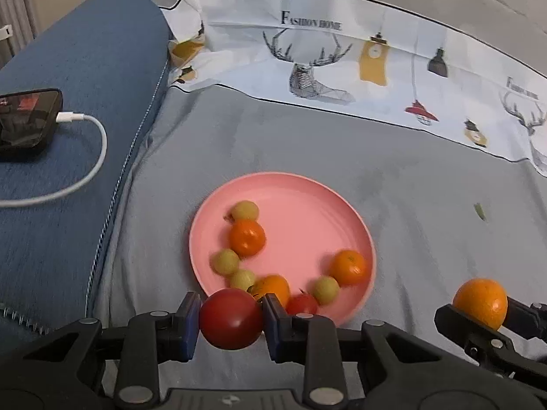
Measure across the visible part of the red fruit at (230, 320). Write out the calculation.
Actual size ≈ 2.6 cm
Endpoints: (230, 288), (230, 349)
Size in the image = 349 − 288 = 61 px
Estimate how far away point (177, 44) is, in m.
0.53
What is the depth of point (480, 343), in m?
0.13
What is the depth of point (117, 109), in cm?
32.9
